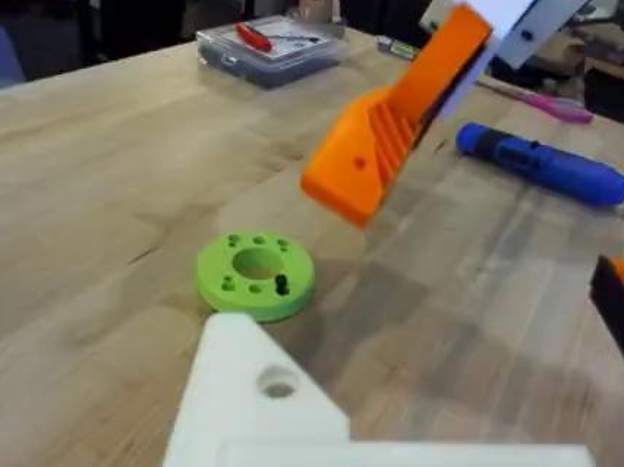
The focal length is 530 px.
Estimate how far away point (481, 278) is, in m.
0.475
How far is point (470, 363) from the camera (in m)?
0.391
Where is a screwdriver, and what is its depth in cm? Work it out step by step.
Position in the image: (560, 170)
Endpoints: (546, 188), (559, 150)
Apparent size = √((559 - 546)² + (188 - 150)²) = 40 px
True size ≈ 4.4 cm
Distance from the camera = focal length · true size / apparent size = 530 · 4.4 / 40 = 58.3 cm
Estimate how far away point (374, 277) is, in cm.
45.0
